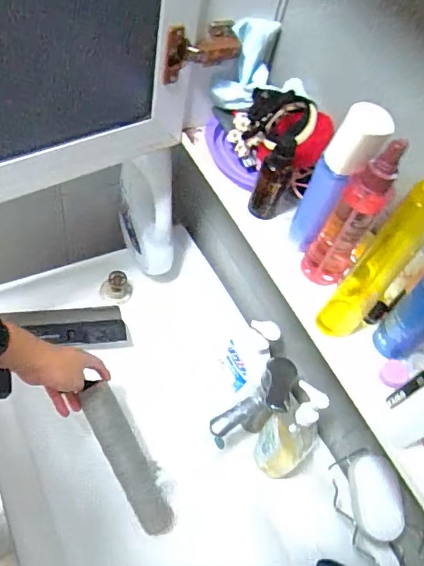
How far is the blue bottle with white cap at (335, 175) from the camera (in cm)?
45.4
